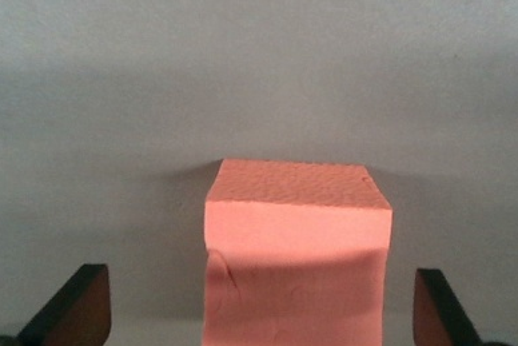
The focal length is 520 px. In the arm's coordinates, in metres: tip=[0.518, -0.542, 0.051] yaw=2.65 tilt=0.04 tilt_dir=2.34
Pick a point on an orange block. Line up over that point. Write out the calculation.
Orange block: pixel (298, 233)
Spot straight below the gripper: (262, 297)
Gap right in the picture ≈ 0.012 m
Gap up in the picture ≈ 0.022 m
Picture right, in the arm's axes = (cos(yaw), sin(yaw)) = (cos(2.65), sin(2.65)) = (-0.882, 0.472)
Picture up, in the arm's axes = (-sin(yaw), cos(yaw)) = (-0.472, -0.882)
Move = gap right × picture right + gap up × picture up = 0.012 × (-0.882, 0.472) + 0.022 × (-0.472, -0.882) = (-0.021, -0.014) m
Goal = tip + move = (0.518, -0.542) + (-0.021, -0.014) = (0.497, -0.556) m
Length of the move = √((-0.021)² + (-0.014)²) = 0.025 m
Lined up before the move (within 0.02 m)? 0.025 ≥ 0.02, so no
